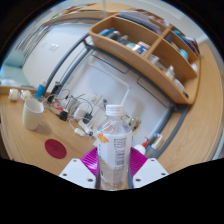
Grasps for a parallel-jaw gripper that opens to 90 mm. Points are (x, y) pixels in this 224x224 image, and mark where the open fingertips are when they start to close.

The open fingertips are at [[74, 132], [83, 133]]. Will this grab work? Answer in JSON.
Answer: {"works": true}

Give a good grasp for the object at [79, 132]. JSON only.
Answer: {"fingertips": [[72, 129], [86, 137]]}

